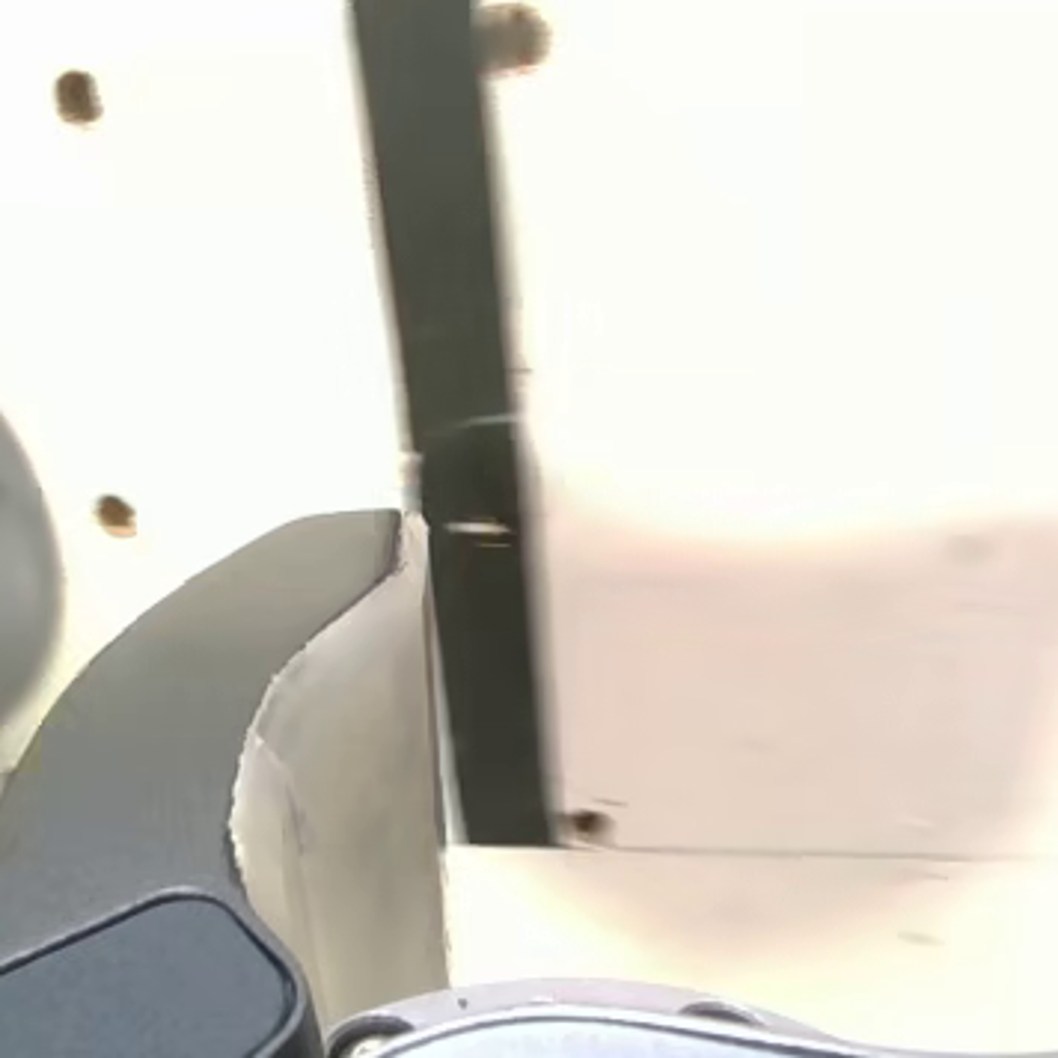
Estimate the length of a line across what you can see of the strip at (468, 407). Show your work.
Real span ≈ 1.8 cm
Opposite edges: (403, 414), (519, 403)
Apparent span = √((519 − 403)² + (414 − 403)²) = 117 px
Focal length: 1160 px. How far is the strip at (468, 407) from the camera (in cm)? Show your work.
Distance from the camera = focal length × real span ÷ apparent span = 1160 × 1.8 ÷ 117 = 17.8 cm
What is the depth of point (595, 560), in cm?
19.2
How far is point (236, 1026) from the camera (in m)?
0.066
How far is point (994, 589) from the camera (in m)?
0.184
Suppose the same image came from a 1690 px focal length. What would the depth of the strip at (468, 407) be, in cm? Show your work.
Distance from the camera = focal length × real span ÷ apparent span = 1690 × 1.8 ÷ 117 = 26.0 cm
